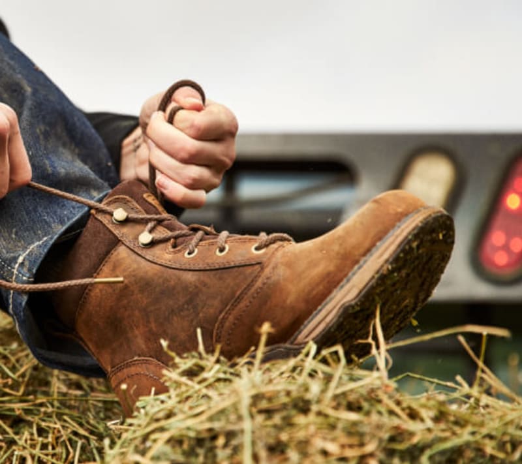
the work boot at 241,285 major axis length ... 31.7 cm
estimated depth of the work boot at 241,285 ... 90.8 cm
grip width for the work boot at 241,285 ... 9.2 cm
